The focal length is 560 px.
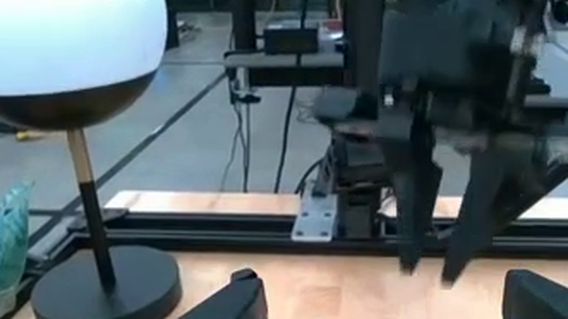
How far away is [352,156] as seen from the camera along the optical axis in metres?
0.653

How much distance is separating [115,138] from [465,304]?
3.500 meters

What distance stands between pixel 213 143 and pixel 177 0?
250.3 centimetres

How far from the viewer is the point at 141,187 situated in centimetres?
303.1

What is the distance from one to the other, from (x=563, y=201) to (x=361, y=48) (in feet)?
1.335

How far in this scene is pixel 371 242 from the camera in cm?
68.1

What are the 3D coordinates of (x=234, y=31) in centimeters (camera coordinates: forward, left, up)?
(121.8, 10.3, 27.1)

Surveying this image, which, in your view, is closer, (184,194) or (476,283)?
(476,283)

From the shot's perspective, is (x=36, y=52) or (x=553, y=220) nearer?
(x=36, y=52)

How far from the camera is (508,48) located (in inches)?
10.34

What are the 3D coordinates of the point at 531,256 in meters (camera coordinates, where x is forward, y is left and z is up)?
(0.647, -0.302, -0.118)

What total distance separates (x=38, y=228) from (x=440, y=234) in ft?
8.297

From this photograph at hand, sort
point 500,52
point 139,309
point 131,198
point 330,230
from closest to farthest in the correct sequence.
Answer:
1. point 500,52
2. point 139,309
3. point 330,230
4. point 131,198

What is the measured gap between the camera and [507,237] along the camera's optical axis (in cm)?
67.1

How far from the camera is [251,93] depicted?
123.8cm

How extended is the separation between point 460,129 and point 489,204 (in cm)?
4.3

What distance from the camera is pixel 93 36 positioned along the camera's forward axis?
0.463m

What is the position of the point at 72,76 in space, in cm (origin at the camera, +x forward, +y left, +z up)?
(46.2, 16.7, 6.5)

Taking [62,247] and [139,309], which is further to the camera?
[62,247]

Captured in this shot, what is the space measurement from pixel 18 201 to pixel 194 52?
5.581 metres

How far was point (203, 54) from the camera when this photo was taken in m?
5.750

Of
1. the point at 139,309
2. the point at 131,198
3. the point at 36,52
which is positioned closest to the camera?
the point at 36,52

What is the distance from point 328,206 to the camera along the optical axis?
76.0cm
